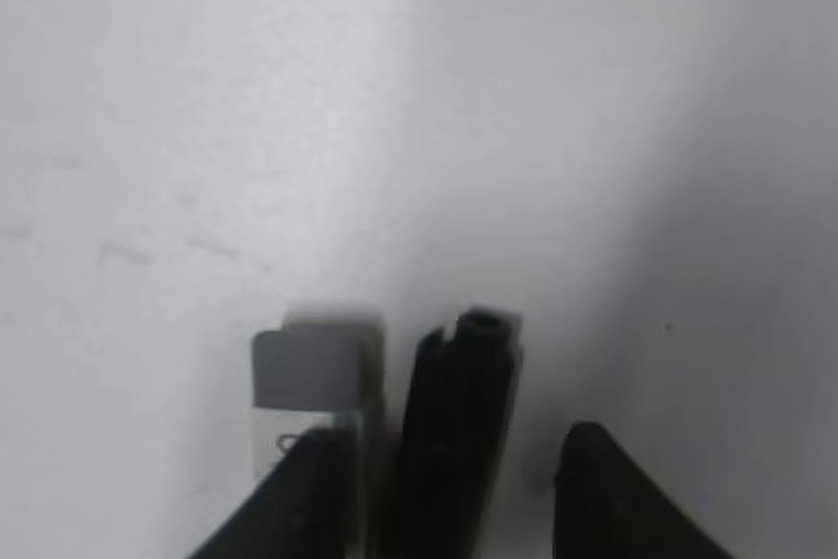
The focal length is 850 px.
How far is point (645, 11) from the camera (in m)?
0.09
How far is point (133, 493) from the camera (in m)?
0.12
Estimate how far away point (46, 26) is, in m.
0.10
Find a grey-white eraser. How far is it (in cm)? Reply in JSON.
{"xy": [314, 375], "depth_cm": 10.8}
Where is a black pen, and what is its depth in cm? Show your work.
Pixel: (462, 366)
Edge pixels: (388, 529), (477, 547)
Apparent size = √((477 - 388)² + (547 - 529)²) = 91 px
True size ≈ 1.2 cm
Depth = focal length × true size / apparent size = 850 × 1.2 / 91 = 11.2 cm
